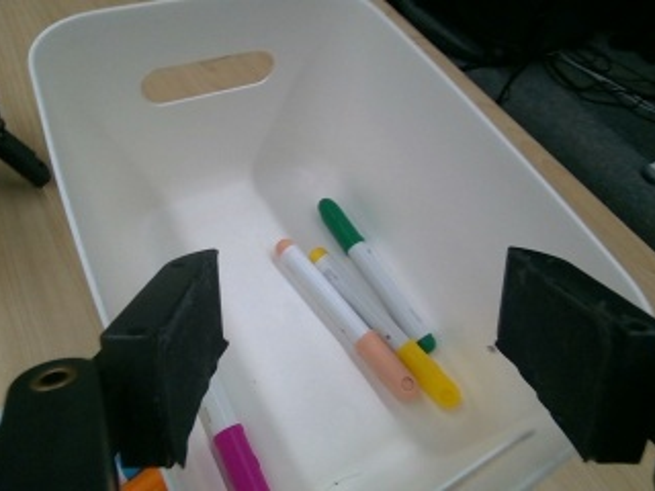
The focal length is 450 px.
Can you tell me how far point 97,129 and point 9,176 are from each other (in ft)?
0.424

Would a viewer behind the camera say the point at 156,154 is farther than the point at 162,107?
Yes

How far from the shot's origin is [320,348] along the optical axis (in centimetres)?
28.6

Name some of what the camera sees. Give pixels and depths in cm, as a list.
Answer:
- green marker (371, 269): 31.0 cm
- yellow marker (381, 328): 28.9 cm
- peach marker (340, 318): 28.7 cm
- pink marker (238, 455): 23.5 cm

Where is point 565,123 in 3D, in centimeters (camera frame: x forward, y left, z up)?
(152.8, -81.8, 41.9)

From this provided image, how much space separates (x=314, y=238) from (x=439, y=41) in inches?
60.37

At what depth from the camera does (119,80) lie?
0.241 metres

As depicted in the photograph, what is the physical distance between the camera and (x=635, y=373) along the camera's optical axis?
0.219 feet

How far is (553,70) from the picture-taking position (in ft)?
5.543

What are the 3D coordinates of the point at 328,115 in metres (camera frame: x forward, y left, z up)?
(0.312, -0.001, 0.091)

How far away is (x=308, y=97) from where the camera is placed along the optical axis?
1.006 ft

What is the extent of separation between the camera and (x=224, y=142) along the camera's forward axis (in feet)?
1.027

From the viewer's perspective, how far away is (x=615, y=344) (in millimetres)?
67

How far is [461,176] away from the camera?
23.8cm

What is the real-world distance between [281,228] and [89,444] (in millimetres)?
285

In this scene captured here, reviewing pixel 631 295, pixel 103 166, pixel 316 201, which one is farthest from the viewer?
pixel 316 201

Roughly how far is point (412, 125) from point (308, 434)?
0.190m

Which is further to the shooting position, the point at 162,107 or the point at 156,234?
the point at 156,234
